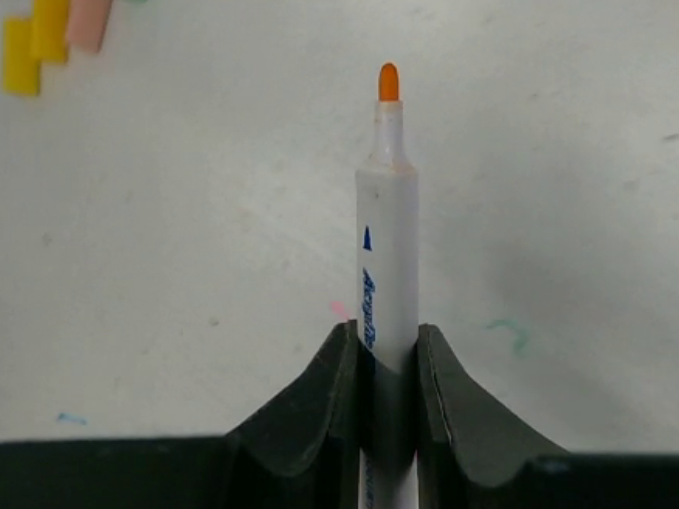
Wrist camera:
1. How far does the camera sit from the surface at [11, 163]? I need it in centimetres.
Roughly 26.8 cm from the viewpoint.
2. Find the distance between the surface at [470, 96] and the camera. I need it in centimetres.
I'd estimate 19.7 cm.
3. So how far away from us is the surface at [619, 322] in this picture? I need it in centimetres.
The camera is 19.0 cm from the surface at [619, 322].
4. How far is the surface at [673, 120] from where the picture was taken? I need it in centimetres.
The camera is 17.6 cm from the surface at [673, 120].
